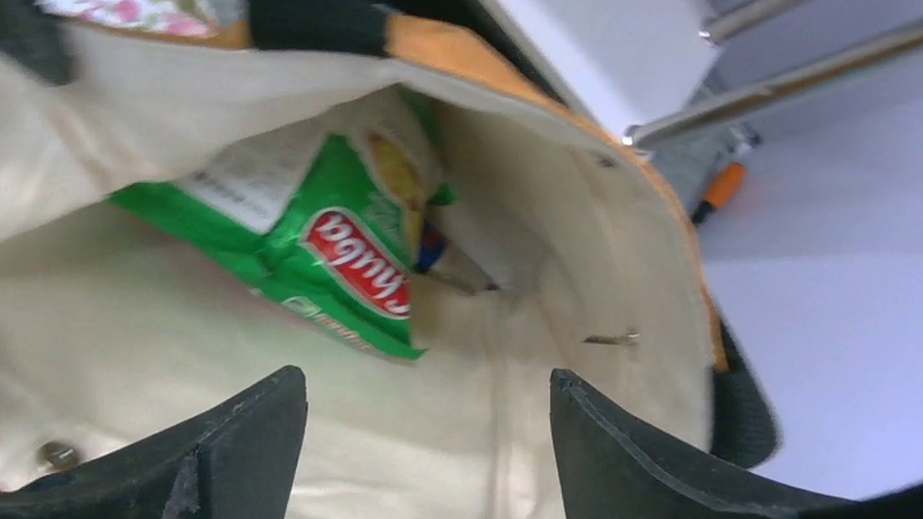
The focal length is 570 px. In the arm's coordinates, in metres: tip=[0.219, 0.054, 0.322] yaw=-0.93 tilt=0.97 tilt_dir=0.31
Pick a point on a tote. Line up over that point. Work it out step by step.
Tote: pixel (8, 172)
Where the gripper would land: (277, 341)
Error right in the image ≈ -0.113 m
Error up in the image ≈ 0.063 m
Image right, in the arm's axes = (cos(yaw), sin(yaw)) = (cos(-0.93), sin(-0.93)) = (0.598, -0.802)
Image up, in the arm's axes = (-sin(yaw), cos(yaw)) = (0.802, 0.598)
Move = error right × image right + error up × image up = -0.113 × (0.598, -0.802) + 0.063 × (0.802, 0.598) = (-0.017, 0.128) m
Goal = tip + move = (0.219, 0.054) + (-0.017, 0.128) = (0.202, 0.182) m
Distance to move = √((-0.017)² + 0.128²) = 0.129 m
Lined up before moving (within 0.02 m)? 0.129 ≥ 0.02, so no
